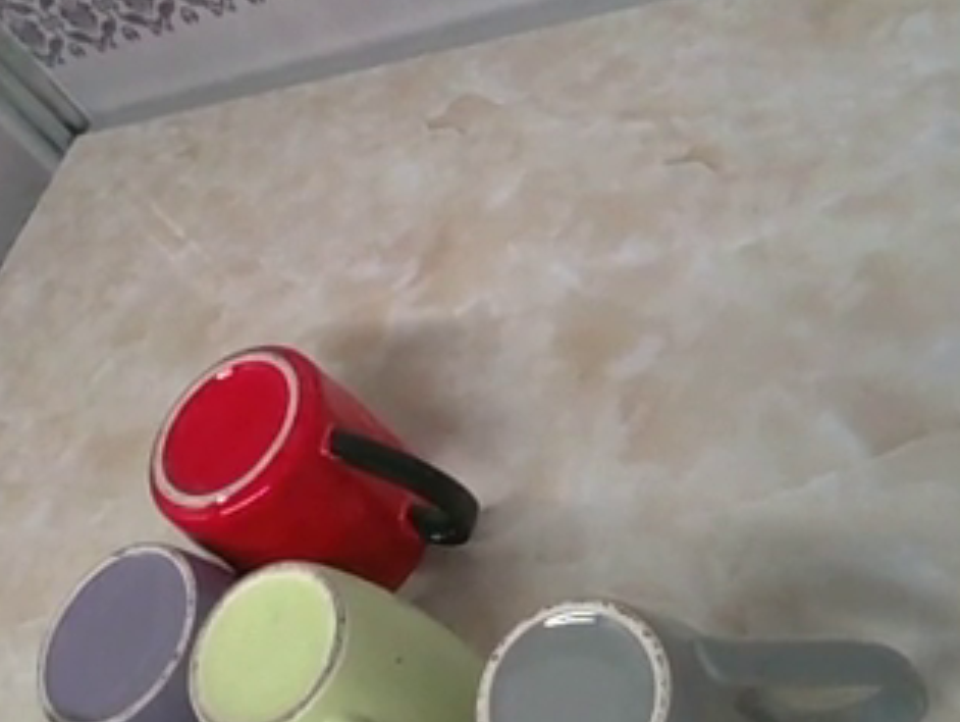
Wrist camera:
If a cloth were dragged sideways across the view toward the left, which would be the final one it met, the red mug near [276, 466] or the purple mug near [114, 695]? the purple mug
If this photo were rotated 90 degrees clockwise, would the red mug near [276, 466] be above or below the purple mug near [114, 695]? below
